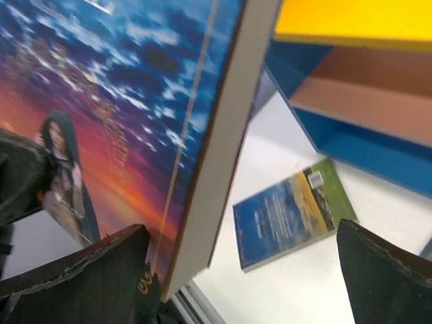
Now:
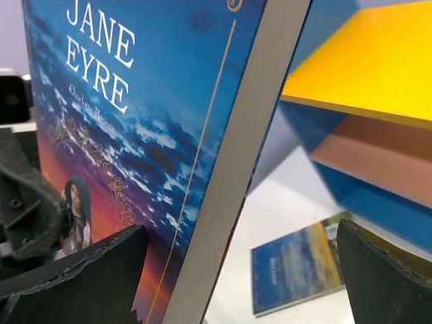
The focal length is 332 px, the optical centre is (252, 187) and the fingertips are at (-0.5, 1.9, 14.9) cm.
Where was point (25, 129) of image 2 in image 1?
out of view
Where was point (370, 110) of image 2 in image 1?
[357, 38]
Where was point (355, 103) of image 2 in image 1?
[341, 32]
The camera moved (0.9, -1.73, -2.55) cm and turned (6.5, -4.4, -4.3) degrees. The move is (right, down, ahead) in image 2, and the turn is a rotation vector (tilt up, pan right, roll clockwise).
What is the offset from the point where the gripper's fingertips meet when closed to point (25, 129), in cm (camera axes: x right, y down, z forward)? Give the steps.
Same point in image 1: out of view, so can't triangulate
Estimated depth ≈ 26.1 cm
Right of the camera ≈ -18.1 cm
Down from the camera ≈ -4.6 cm
Offset = (right, down, depth) − fingertips = (-18.1, -4.6, 26.1) − (-0.5, 1.9, 14.9) = (-17.6, -6.5, 11.2) cm
Is that point where the fingertips would close? no
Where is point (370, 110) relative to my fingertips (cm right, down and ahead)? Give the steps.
Same point in image 1: (357, 38)
Lens distortion: small, but the shift is too small to rely on once the turn is undone
Estimated depth ≈ 33.0 cm
Right of the camera = (x − centre x) × depth / focal length = (370 − 252) × 33.0 / 332 = 11.7 cm
Down from the camera = (y − centre y) × depth / focal length = (110 − 187) × 33.0 / 332 = -7.7 cm
Offset = (right, down, depth) − fingertips = (11.7, -7.7, 33.0) − (-0.5, 1.9, 14.9) = (12.2, -9.6, 18.1) cm
Is that point where the fingertips would close? no
